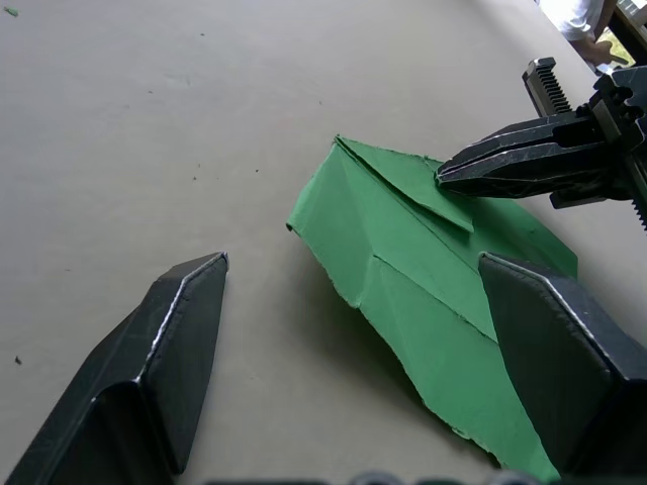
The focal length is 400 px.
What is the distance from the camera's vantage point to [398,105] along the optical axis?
195mm

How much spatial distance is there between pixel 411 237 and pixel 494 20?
0.33 metres

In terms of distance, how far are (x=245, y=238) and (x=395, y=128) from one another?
0.10 m

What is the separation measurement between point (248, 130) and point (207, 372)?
3.34 inches

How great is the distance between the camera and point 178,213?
107mm

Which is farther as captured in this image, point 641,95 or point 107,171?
point 641,95

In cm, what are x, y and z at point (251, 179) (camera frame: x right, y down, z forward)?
(-2.3, -2.0, 12.6)

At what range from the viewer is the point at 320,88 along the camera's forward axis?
0.559 feet

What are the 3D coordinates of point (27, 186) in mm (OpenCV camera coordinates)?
(-69, -13, 91)

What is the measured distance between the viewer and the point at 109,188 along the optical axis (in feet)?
0.33

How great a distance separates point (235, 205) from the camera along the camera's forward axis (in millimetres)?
118

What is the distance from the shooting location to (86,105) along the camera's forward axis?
109 mm

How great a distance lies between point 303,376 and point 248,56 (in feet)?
0.41

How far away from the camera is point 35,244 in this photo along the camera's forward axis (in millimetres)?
86

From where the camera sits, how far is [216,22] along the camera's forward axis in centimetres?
15.5

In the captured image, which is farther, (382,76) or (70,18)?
(382,76)

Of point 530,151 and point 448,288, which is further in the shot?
point 530,151

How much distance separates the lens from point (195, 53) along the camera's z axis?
0.464 ft

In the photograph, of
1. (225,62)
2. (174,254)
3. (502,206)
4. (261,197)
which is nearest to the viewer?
(174,254)

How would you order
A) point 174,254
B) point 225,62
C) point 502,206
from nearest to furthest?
point 174,254 → point 225,62 → point 502,206

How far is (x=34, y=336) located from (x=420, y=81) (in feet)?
0.69

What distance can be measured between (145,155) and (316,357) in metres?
0.07

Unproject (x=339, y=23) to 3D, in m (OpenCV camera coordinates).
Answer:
(0.008, -0.115, 0.208)
